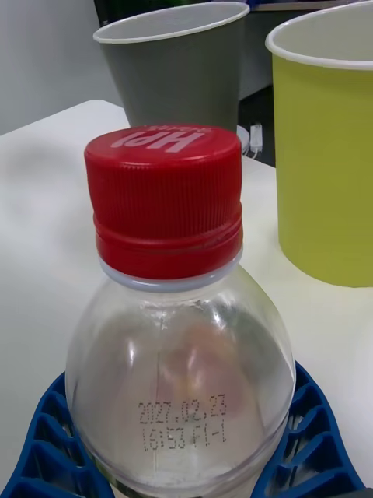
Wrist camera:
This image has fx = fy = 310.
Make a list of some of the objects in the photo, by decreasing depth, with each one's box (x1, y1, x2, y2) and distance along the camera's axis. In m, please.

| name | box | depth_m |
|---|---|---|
| white power adapter | [249, 124, 263, 159] | 2.054 |
| yellow-green bucket | [266, 0, 373, 286] | 0.198 |

